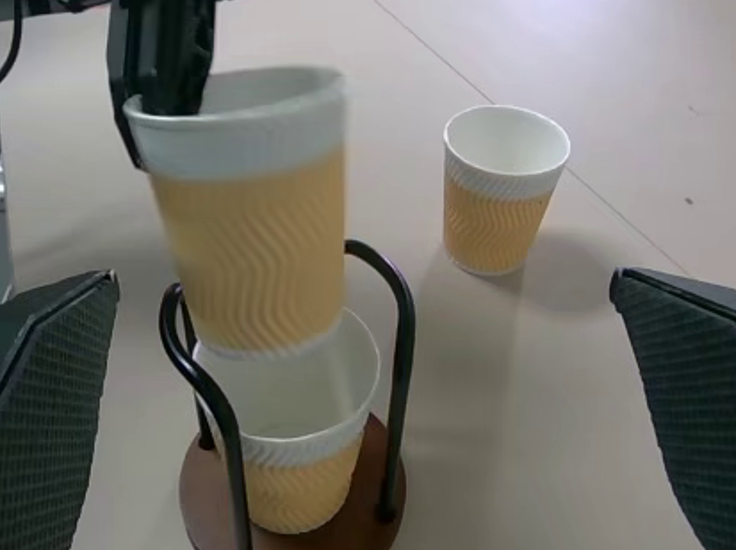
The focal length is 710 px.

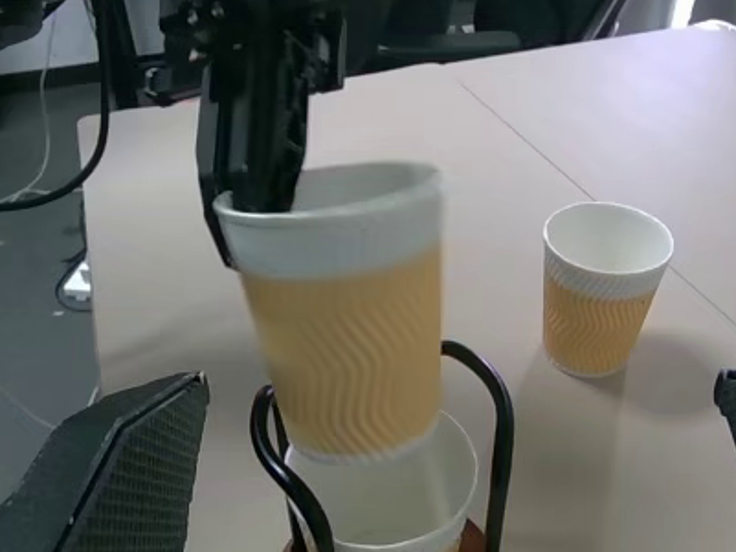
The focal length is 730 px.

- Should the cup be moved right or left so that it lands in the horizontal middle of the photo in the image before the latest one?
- Left
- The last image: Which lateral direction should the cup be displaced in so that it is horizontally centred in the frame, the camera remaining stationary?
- Left
